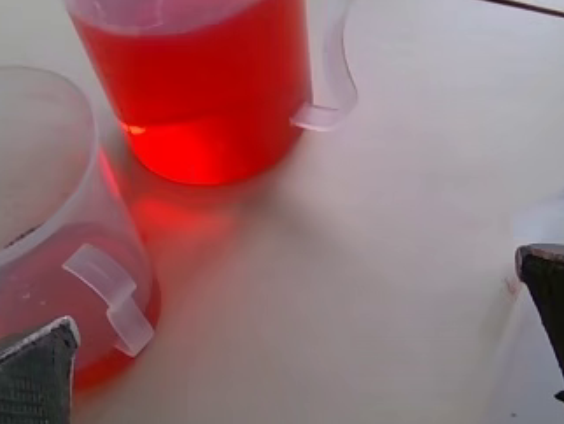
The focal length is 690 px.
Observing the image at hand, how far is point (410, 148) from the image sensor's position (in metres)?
0.28

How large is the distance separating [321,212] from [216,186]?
0.04m

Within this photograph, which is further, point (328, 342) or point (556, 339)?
point (328, 342)

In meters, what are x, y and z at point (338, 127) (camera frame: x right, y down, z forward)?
(0.022, -0.034, 0.286)

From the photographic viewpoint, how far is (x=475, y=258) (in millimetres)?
243

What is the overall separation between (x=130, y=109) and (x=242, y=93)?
0.04 meters

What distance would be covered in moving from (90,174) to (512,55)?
0.20 m

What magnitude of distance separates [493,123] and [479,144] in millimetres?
12

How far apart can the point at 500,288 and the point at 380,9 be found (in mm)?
150

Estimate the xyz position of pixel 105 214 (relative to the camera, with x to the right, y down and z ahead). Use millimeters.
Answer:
(-51, 1, 199)

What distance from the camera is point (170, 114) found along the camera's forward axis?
246 millimetres

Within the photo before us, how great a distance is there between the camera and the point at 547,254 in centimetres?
9.5

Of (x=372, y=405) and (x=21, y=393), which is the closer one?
(x=21, y=393)

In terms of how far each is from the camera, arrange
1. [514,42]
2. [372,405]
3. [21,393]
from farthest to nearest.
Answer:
[514,42] → [372,405] → [21,393]

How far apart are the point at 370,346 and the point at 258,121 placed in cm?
9.1

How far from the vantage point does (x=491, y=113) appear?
283mm

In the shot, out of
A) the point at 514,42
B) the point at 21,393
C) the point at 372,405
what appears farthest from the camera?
the point at 514,42

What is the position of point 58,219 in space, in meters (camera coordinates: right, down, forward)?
(-0.059, 0.002, 0.180)

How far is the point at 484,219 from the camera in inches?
9.91

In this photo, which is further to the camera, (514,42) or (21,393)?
(514,42)

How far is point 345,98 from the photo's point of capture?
269 millimetres

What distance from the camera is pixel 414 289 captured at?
0.779 ft

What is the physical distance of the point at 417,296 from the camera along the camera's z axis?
0.24 meters
